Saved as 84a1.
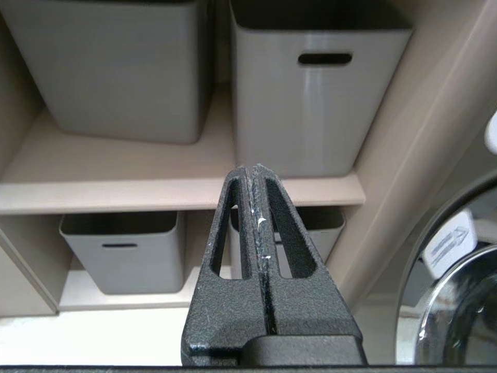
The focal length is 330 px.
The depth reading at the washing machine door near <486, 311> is 43.2 cm.
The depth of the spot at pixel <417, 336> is 49.5 cm.
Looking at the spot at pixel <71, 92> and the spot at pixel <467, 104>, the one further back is the spot at pixel <71, 92>.
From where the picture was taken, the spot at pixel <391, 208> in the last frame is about 60.7 cm away.
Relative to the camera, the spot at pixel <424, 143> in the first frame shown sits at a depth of 50.6 cm.
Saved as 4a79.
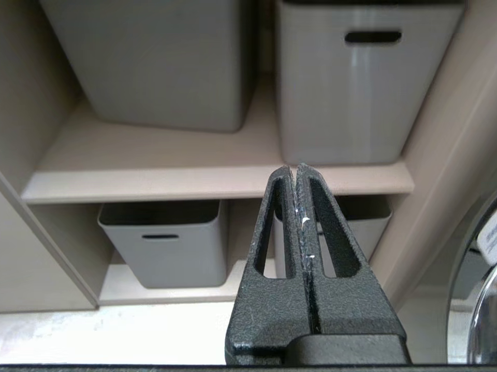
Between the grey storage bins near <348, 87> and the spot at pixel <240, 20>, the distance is 22.0 cm.
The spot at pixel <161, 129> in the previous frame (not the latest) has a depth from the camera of 69.8 cm.
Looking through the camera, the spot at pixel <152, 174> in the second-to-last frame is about 66.8 cm away.
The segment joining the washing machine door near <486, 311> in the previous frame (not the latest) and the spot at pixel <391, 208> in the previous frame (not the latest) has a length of 21.4 cm.
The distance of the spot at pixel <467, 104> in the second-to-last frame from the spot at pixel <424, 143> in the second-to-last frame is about 7.5 cm.
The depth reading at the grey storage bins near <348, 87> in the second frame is 50.8 cm.
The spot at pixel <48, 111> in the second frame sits 70.6 cm from the camera.
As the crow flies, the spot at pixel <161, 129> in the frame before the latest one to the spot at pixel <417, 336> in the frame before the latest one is 58.4 cm.
